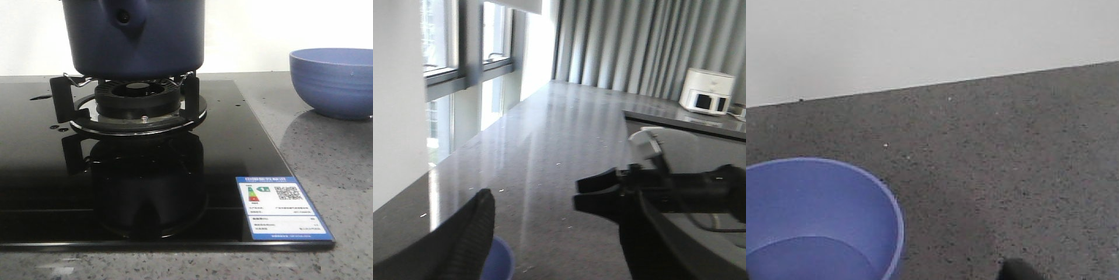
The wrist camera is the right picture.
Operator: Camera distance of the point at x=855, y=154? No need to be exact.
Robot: 490 mm, roughly.
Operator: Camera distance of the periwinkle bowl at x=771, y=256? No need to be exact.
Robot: 382 mm, roughly.
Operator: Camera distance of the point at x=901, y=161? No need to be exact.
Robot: 478 mm, roughly.
